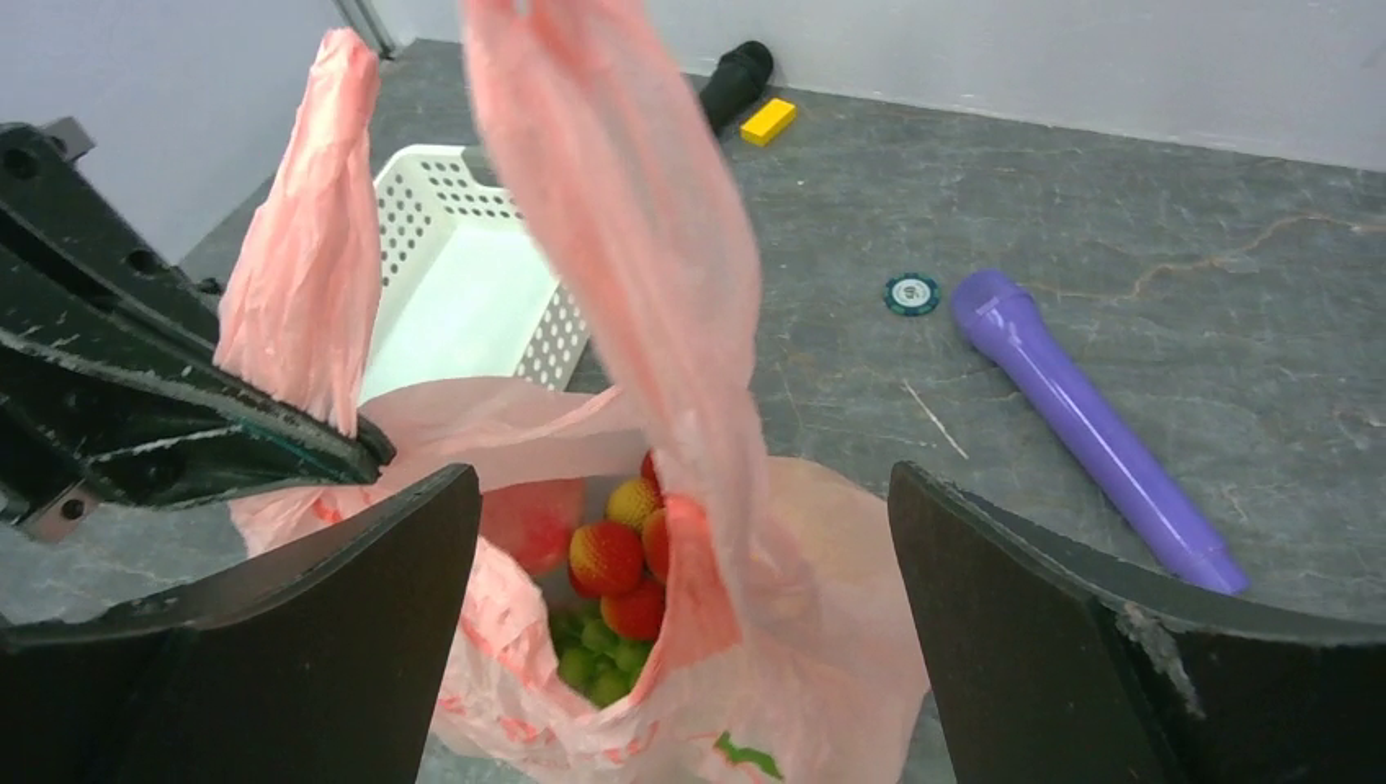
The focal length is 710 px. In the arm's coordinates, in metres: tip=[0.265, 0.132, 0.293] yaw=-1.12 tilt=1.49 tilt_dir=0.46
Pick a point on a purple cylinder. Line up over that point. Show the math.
Purple cylinder: pixel (997, 319)
Where the gripper would land: (779, 721)
Error right in the image ≈ 0.158 m
Error up in the image ≈ 0.223 m
Image right, in the arm's axes = (cos(yaw), sin(yaw)) = (cos(-1.12), sin(-1.12)) = (0.436, -0.900)
Image up, in the arm's axes = (-sin(yaw), cos(yaw)) = (0.900, 0.436)
Move = error right * image right + error up * image up = 0.158 * (0.436, -0.900) + 0.223 * (0.900, 0.436) = (0.270, -0.045) m
Goal = tip + move = (0.265, 0.132) + (0.270, -0.045) = (0.535, 0.087) m
Distance to move = sqrt(0.270^2 + (-0.045)^2) = 0.274 m
Already lined up (within 0.02 m)? 0.274 >= 0.02, so no
